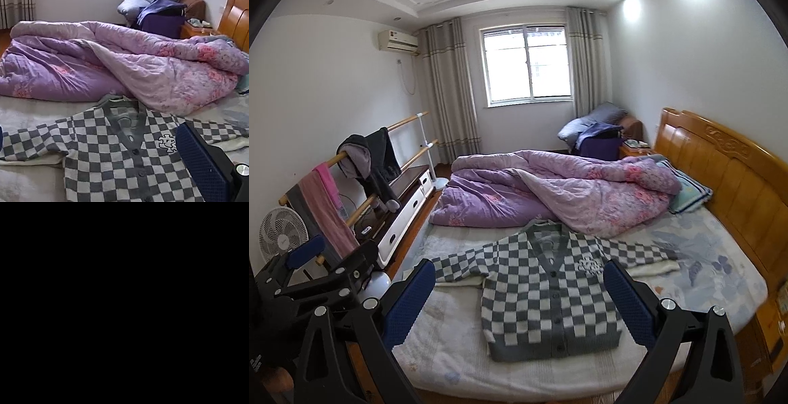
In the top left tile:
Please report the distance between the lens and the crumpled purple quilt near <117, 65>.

Roughly 1.19 meters from the viewpoint.

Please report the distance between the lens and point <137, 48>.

Roughly 1.46 meters from the viewpoint.

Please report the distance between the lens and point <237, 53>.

Roughly 1.26 meters from the viewpoint.

